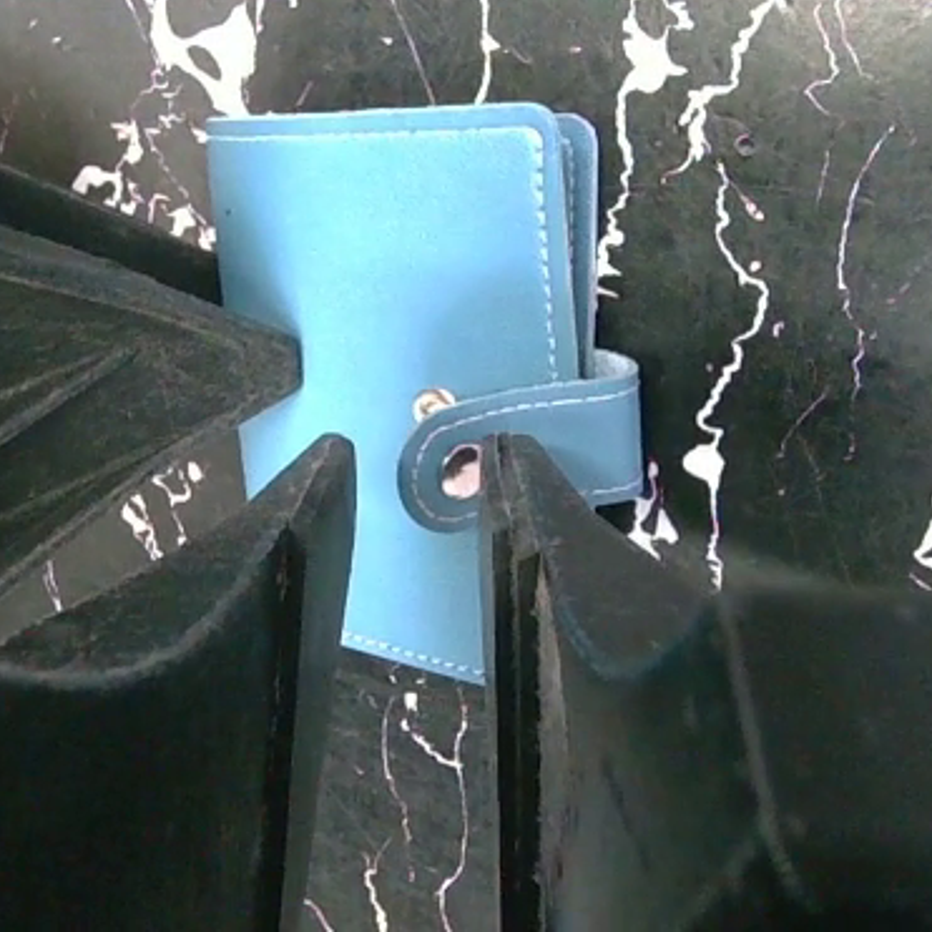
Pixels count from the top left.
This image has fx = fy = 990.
**I need the distance between the fingertips and the blue card holder at <420, 242>. Answer in centimetres.**
3.7 centimetres

